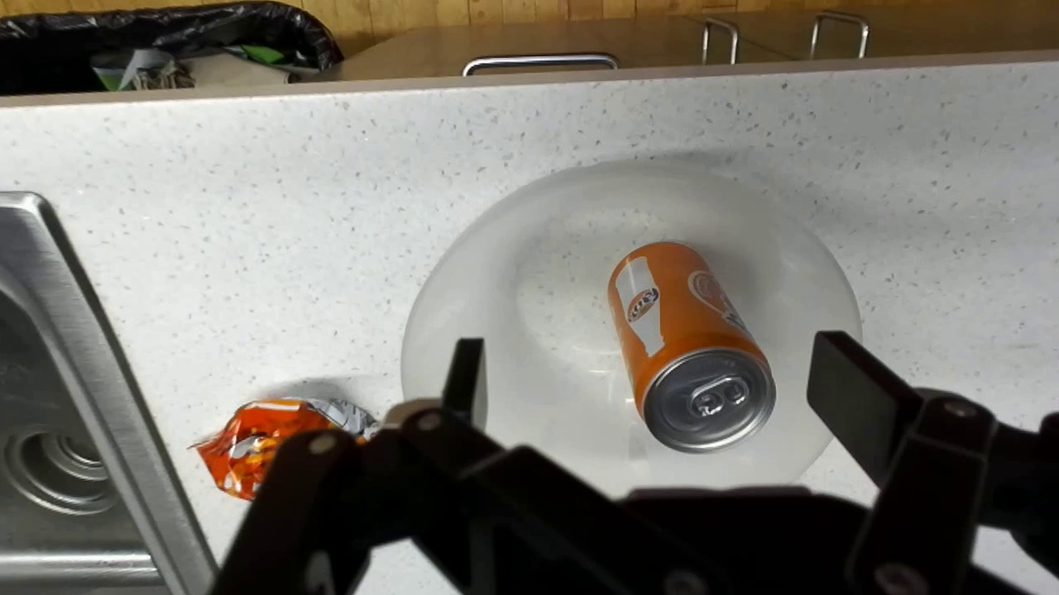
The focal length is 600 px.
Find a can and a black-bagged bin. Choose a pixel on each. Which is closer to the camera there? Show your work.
Can: pixel (674, 307), depth ≈ 26.2 cm
Black-bagged bin: pixel (298, 34), depth ≈ 64.4 cm
Depths: 26.2 < 64.4
Closer to the camera: can
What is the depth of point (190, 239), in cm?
32.9
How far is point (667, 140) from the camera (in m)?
0.301
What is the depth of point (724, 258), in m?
0.330
